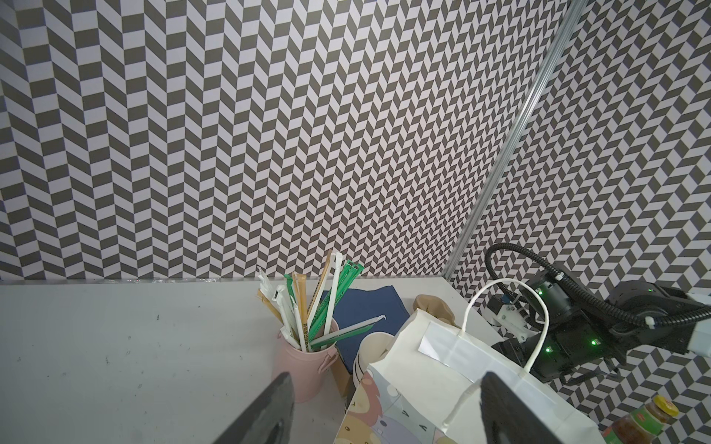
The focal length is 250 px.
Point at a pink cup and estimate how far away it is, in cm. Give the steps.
Pixel: (307, 366)
Edges: (273, 364), (324, 374)
Size in the image = √((324 - 273)² + (374 - 364)²) = 52 px
Actual size ≈ 8.7 cm
Depth = focal length × actual size / size in the image = 250 × 8.7 / 52 = 41.8 cm
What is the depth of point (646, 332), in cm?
27.9
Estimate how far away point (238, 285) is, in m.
0.60
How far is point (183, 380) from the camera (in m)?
0.39
